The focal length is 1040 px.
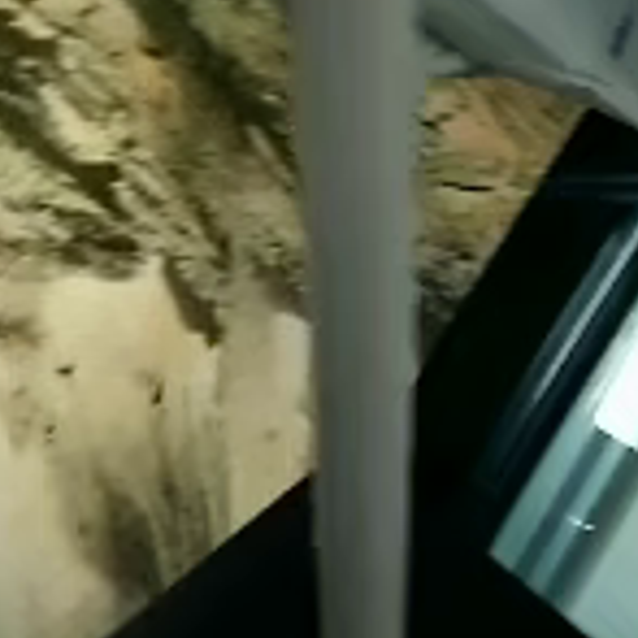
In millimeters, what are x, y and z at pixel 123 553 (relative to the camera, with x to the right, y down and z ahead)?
(-74, 90, 395)

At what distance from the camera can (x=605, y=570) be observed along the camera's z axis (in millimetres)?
445

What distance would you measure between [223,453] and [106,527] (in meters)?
0.052

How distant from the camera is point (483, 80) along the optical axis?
41.0cm

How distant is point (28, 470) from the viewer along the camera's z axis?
38.1 centimetres

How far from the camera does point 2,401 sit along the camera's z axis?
1.244 ft

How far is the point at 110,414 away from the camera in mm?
389

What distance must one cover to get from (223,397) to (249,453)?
2.5cm

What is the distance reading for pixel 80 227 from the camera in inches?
15.12

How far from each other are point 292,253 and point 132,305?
0.211 feet

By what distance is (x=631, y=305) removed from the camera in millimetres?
443

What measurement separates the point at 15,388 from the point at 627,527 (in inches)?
10.26

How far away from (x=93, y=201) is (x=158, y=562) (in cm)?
13.9

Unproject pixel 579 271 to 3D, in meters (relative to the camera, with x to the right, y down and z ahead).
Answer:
(0.109, -0.020, 0.437)

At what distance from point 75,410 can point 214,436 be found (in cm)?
5.3

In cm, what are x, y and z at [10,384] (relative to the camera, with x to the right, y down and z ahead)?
(-11.2, 2.4, 38.0)

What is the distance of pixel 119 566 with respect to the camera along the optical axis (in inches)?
15.55

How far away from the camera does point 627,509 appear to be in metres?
0.446
